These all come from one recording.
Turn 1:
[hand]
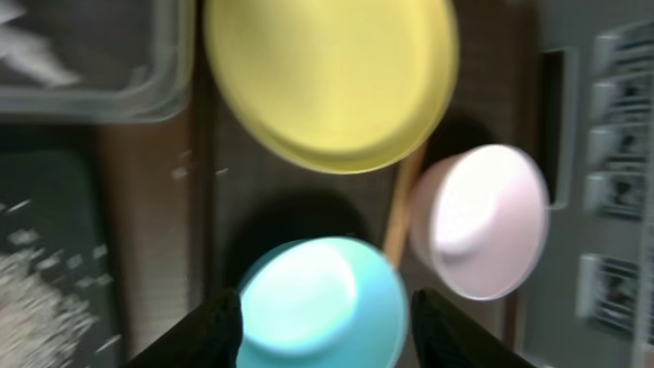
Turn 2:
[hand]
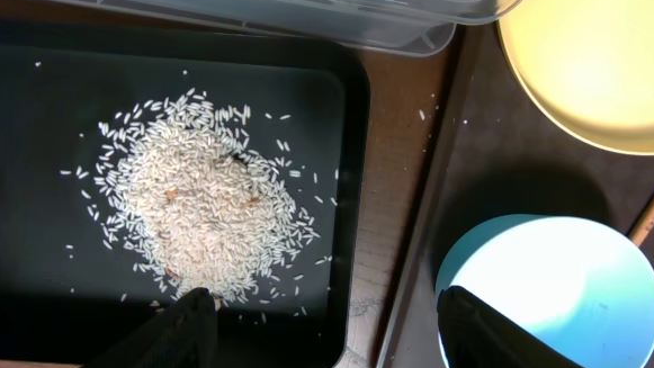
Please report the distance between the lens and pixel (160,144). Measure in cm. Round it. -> approx. 22 centimetres
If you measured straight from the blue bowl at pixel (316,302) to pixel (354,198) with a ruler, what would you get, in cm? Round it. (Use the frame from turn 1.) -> approx. 8 centimetres
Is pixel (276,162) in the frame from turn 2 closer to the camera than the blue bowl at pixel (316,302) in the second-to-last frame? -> yes
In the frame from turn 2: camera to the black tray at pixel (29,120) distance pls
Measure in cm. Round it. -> approx. 22 centimetres
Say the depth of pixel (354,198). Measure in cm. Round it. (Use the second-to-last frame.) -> approx. 28 centimetres
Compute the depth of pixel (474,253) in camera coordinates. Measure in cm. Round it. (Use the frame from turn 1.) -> approx. 33 centimetres
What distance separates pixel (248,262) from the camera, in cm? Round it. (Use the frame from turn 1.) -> approx. 25 centimetres
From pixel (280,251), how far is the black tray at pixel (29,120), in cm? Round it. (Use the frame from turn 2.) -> approx. 17 centimetres
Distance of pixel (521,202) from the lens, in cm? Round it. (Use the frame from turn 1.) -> approx. 31 centimetres
